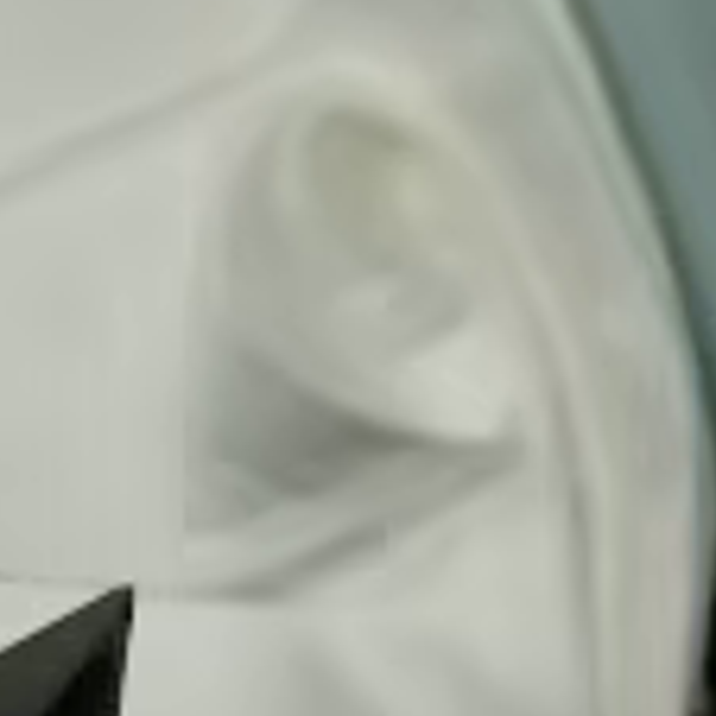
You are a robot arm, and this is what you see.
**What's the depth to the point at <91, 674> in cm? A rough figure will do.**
17 centimeters

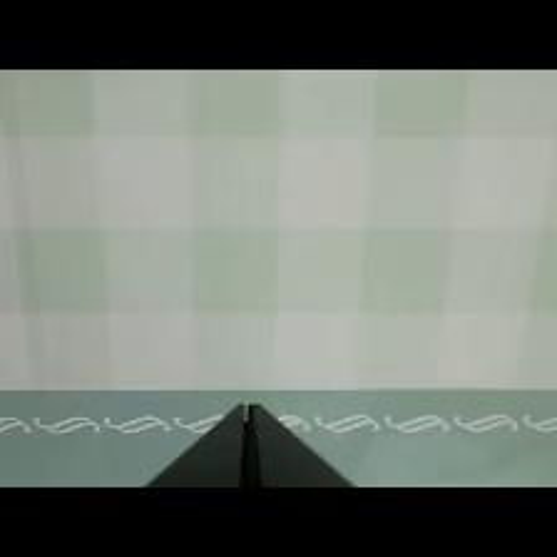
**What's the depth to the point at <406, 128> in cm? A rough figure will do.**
26 centimeters

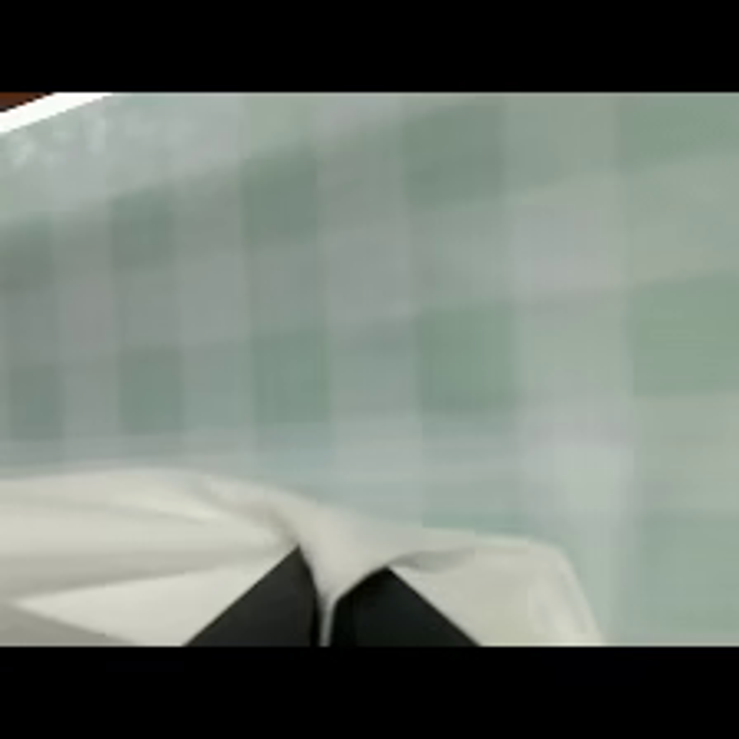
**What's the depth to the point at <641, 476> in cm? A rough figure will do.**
27 centimeters

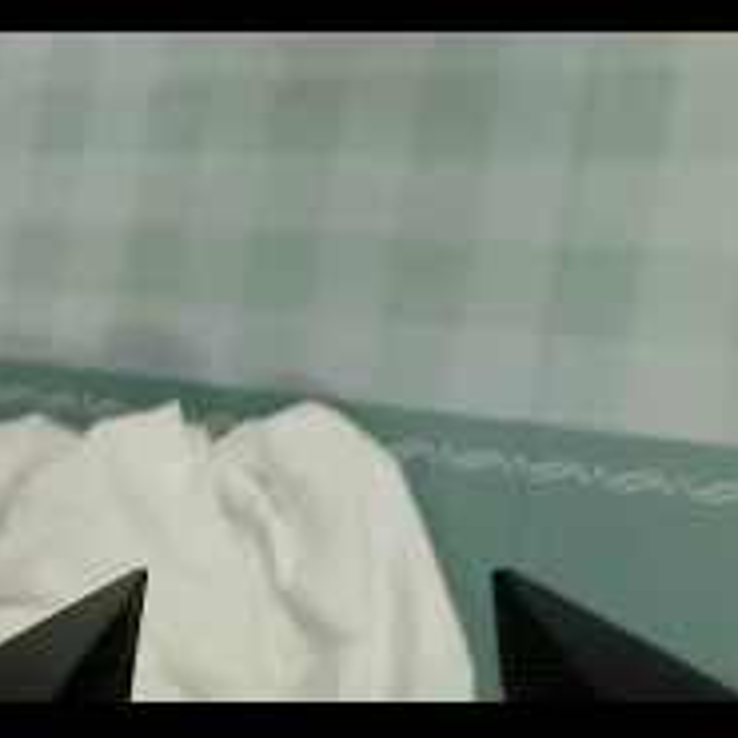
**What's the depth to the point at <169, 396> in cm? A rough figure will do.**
49 centimeters

